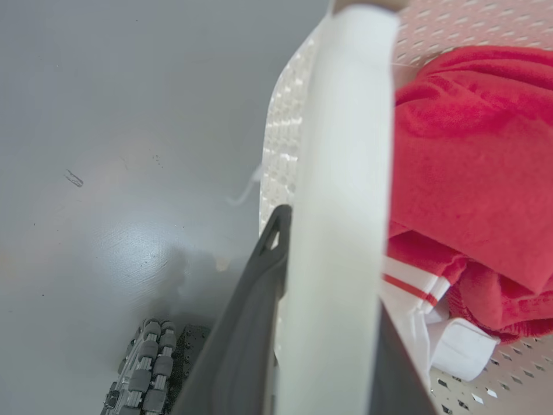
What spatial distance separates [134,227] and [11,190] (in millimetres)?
143

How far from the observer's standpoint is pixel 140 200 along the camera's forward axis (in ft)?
1.23

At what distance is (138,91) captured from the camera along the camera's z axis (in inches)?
13.52

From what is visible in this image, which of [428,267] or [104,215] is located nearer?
[428,267]

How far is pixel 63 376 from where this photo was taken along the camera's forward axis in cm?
38.2

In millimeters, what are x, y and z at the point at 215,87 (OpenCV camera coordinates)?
(-76, -151, 357)

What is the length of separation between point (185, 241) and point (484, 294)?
1.060 ft

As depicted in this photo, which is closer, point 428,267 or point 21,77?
point 428,267

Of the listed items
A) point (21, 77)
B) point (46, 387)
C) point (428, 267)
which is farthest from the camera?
point (46, 387)

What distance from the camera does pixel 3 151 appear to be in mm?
327

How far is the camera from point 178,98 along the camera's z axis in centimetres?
35.4

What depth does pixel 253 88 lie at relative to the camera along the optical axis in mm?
363

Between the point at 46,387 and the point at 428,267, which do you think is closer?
the point at 428,267

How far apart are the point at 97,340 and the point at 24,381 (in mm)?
104

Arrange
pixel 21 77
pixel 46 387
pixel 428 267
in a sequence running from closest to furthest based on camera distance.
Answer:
pixel 428 267
pixel 21 77
pixel 46 387

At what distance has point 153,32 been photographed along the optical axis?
0.33 metres

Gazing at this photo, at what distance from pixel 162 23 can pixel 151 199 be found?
0.21 meters

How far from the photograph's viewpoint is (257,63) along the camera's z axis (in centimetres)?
35.6

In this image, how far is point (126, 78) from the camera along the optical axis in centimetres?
33.6

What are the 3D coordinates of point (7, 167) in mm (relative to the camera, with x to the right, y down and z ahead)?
(-309, -46, 334)

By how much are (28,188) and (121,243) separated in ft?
0.40

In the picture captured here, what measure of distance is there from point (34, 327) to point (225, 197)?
11.35 inches

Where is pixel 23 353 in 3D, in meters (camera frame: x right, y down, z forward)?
(-0.315, 0.182, 0.365)
